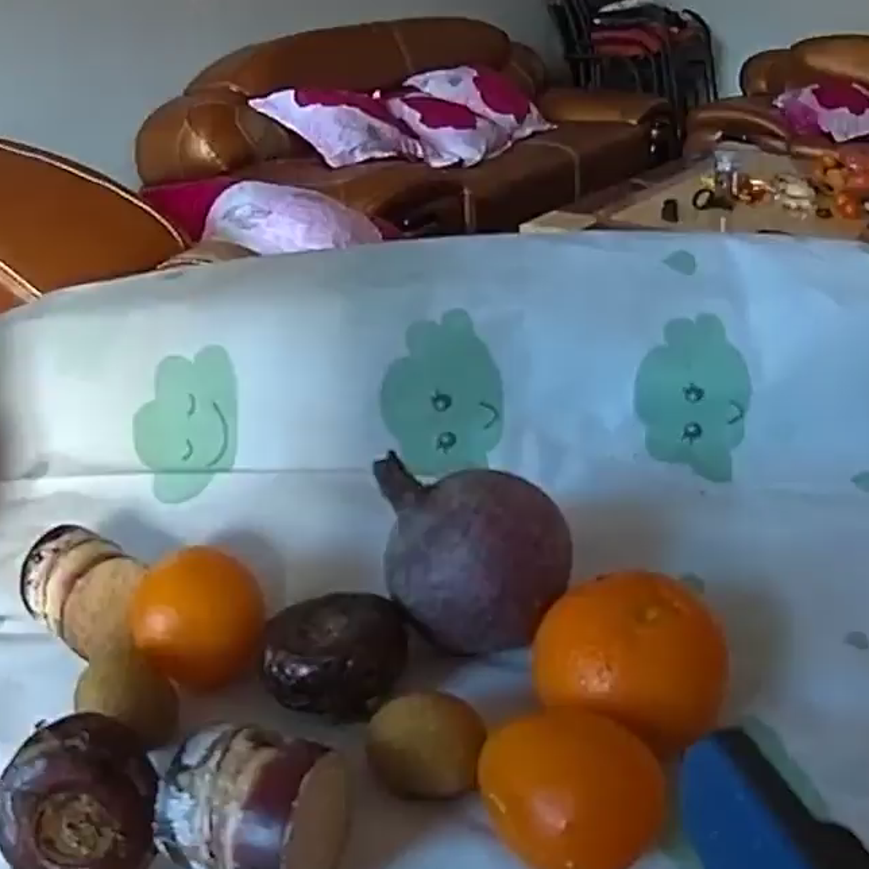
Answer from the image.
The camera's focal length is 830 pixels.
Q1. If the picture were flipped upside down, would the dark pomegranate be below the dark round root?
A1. yes

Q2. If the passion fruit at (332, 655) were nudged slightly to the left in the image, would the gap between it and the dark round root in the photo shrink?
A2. yes

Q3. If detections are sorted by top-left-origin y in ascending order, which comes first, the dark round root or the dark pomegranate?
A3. the dark pomegranate

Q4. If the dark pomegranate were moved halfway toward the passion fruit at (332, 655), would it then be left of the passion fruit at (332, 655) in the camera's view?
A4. no

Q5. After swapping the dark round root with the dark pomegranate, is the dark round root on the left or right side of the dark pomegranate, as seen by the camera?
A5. right

